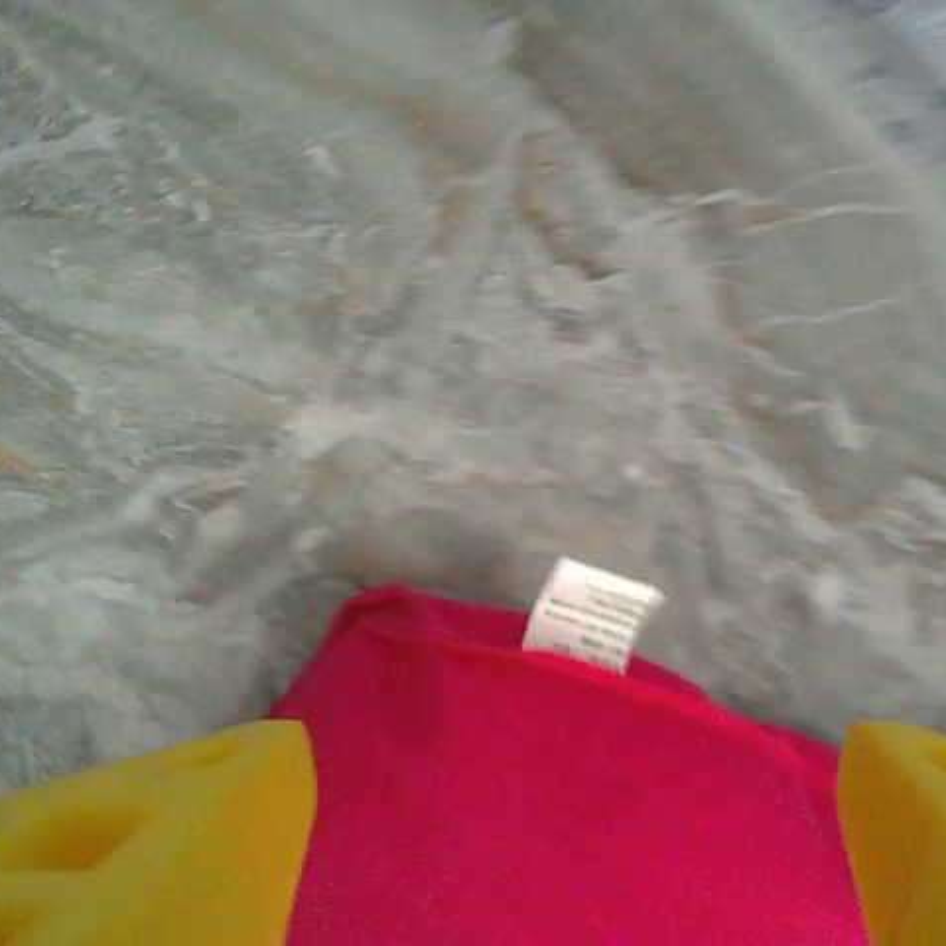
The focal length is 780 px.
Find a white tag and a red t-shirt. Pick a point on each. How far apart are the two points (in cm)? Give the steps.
White tag: at (592, 613), depth ≈ 20.7 cm
Red t-shirt: at (554, 838), depth ≈ 18.3 cm
Difference across the image ≈ 5.0 cm
Depth difference = 20.7 - 18.3 = 2.4 cm
Total distance = √(difference across the image² + depth difference²) = √(5.0² + 2.4²) = 5.5 cm
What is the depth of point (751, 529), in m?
0.295
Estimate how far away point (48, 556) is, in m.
0.204
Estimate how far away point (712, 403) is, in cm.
28.7
